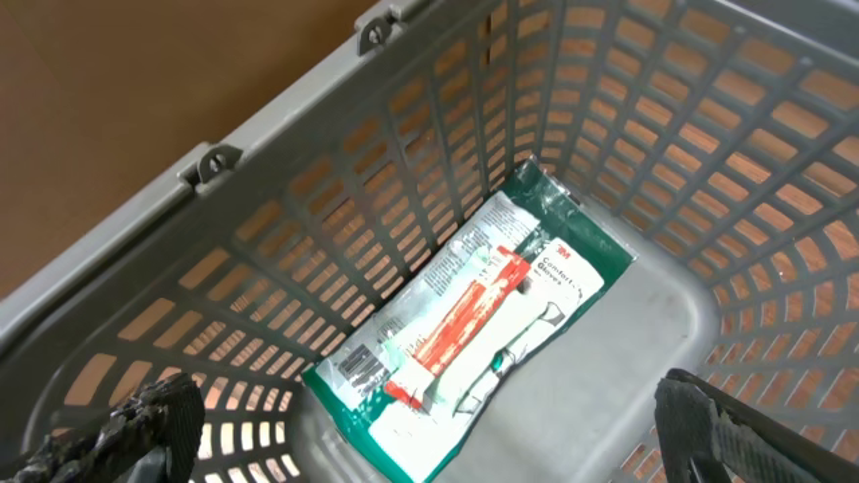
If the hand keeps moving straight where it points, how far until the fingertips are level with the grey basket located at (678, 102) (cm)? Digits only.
22.2
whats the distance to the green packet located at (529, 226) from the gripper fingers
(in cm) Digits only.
32.7
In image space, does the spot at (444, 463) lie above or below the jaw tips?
below
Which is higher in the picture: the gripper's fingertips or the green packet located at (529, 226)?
the green packet located at (529, 226)
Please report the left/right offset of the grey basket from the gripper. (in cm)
16.1 right
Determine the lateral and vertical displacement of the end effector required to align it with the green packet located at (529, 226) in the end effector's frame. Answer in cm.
9.2 right; 9.2 down
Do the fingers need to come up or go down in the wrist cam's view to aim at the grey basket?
up
